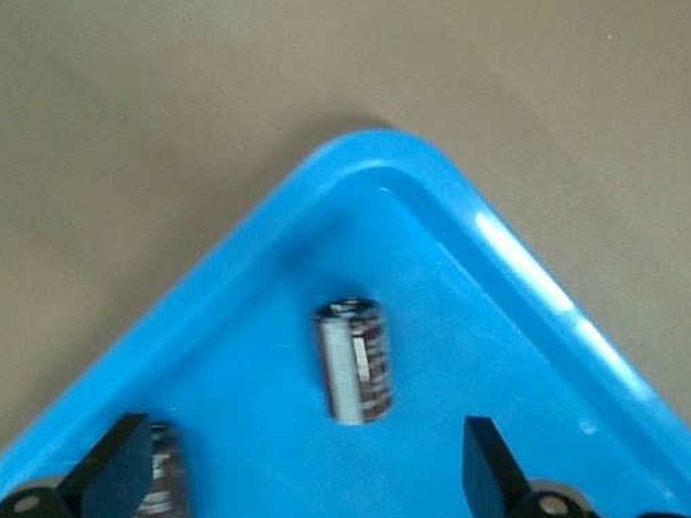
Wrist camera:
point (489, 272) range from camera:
21.4 centimetres.
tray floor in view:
Yes.
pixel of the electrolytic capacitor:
(353, 360)
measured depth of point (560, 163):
22.4 centimetres.
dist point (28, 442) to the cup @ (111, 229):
Not in this picture.
